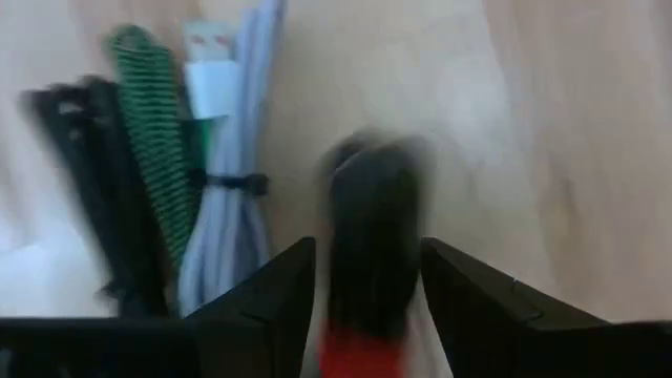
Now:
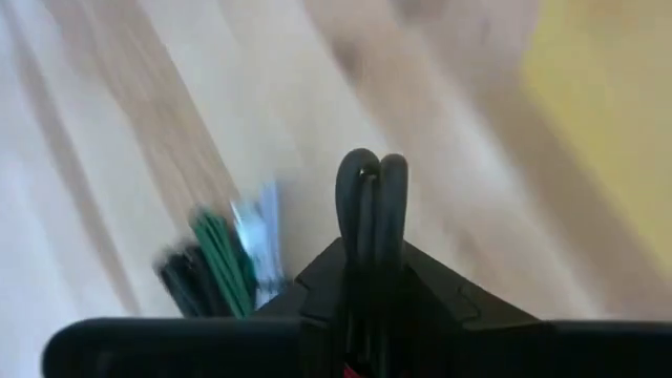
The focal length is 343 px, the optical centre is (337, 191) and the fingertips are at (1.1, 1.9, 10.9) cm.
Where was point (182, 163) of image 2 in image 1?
out of view
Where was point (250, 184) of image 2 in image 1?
[225, 11]
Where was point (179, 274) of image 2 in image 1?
[68, 120]
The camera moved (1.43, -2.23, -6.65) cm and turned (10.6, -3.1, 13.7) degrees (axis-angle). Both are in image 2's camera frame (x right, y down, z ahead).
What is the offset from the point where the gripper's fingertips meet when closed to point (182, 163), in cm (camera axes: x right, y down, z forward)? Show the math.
Same point in image 1: out of view, so can't triangulate
Depth by eye: about 20.9 cm
Right of the camera: about -9.6 cm
Down from the camera: about -1.7 cm
Offset = (right, down, depth) - fingertips = (-9.6, -1.7, 20.9) - (1.1, 1.9, 10.9) = (-10.7, -3.6, 10.0) cm
Is that point where the fingertips would close? no
